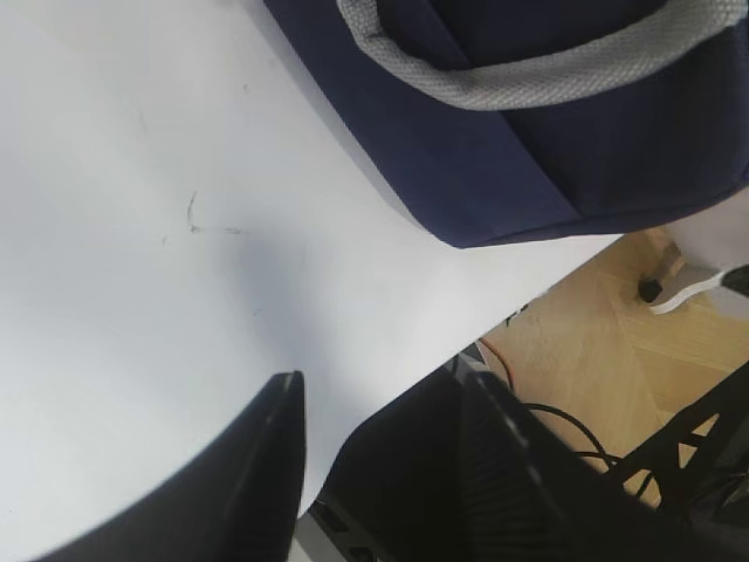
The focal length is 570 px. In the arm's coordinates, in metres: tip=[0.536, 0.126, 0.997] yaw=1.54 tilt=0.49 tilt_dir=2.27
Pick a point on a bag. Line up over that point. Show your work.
Bag: pixel (563, 151)
Spot straight below the gripper: (237, 297)
Offset right in the image ~ 0.091 m
Offset up in the image ~ 0.068 m
Image right, in the arm's axes = (cos(yaw), sin(yaw)) = (cos(1.54), sin(1.54)) = (0.031, 1.000)
Image up, in the arm's axes = (-sin(yaw), cos(yaw)) = (-1.000, 0.031)
Move = offset right * image right + offset up * image up = 0.091 * (0.031, 1.000) + 0.068 * (-1.000, 0.031) = (-0.065, 0.093) m
New position = tip + move = (0.536, 0.126) + (-0.065, 0.093) = (0.471, 0.219) m
Distance to move = sqrt((-0.065)**2 + 0.093**2) = 0.113 m
Already lined up (within 0.02 m)? 0.113 >= 0.02, so no
